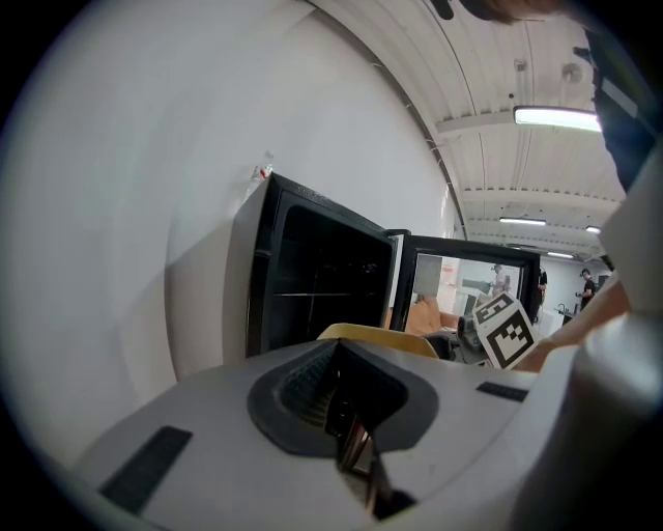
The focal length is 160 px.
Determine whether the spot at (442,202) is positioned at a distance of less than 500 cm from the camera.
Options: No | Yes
Yes
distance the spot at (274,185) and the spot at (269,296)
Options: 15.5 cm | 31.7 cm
15.5 cm
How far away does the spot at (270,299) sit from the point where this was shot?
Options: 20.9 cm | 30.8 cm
20.9 cm
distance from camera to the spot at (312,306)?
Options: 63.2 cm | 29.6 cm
63.2 cm
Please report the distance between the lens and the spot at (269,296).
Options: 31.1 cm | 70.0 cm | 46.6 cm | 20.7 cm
20.7 cm
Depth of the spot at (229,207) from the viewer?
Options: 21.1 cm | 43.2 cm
43.2 cm
